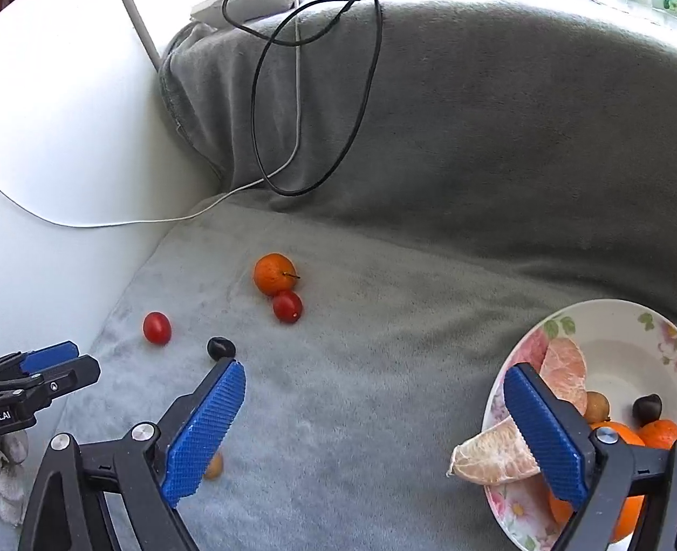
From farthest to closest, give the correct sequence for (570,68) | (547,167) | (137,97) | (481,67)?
(137,97) > (547,167) > (481,67) > (570,68)

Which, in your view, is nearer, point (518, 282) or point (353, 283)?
point (518, 282)

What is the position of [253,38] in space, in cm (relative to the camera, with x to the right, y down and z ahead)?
(-7.5, -19.2, 21.6)

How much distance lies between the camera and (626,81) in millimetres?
102

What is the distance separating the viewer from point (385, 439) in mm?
199

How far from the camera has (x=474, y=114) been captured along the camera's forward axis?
18.1cm

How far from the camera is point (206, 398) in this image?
0.085 meters

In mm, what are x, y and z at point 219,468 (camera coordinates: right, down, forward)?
(-93, 144, 210)

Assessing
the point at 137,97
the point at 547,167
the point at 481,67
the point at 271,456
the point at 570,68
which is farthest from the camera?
the point at 137,97

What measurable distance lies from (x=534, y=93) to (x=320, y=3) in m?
0.163

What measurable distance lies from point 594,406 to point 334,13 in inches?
11.78

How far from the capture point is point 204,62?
260 millimetres

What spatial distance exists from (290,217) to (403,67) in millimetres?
200

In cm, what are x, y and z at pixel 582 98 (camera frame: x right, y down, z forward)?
(13.3, -10.0, 12.8)

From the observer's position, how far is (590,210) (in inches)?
7.04

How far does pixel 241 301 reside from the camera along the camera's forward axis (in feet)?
0.981

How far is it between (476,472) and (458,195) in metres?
0.199

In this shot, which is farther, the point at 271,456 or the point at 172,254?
the point at 172,254

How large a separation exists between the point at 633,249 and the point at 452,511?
223 millimetres

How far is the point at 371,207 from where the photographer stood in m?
0.313

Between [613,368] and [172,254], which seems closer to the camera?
[613,368]

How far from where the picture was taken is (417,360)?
0.223m

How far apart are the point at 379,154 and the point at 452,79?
98 mm
